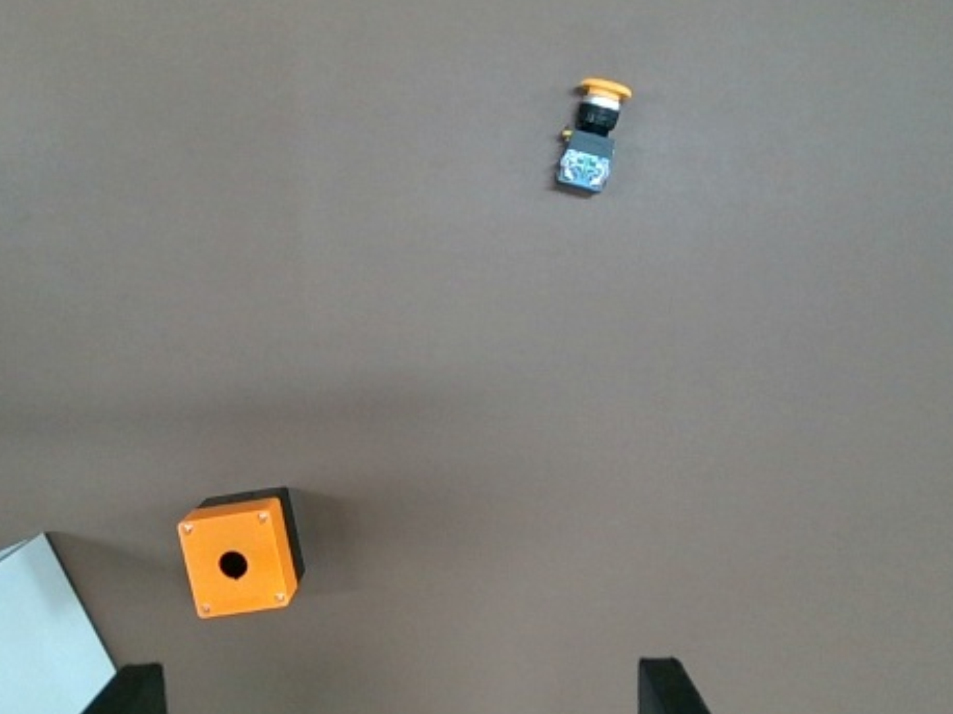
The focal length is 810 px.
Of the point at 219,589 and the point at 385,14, the point at 219,589 is higher.
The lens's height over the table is 630 mm.
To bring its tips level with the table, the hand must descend 478 mm.
